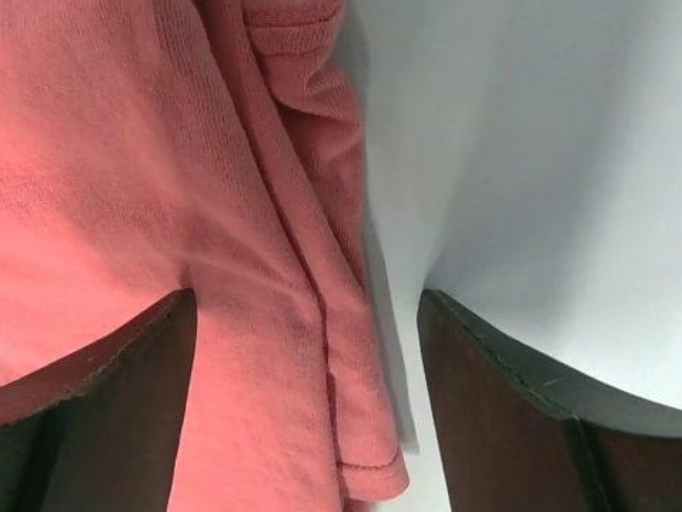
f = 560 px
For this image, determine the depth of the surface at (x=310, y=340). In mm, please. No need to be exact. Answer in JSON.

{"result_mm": 141}

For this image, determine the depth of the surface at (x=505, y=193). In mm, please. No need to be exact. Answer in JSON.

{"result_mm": 126}

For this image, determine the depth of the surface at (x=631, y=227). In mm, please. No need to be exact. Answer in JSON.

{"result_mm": 122}

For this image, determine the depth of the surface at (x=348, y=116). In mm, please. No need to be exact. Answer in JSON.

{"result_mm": 117}

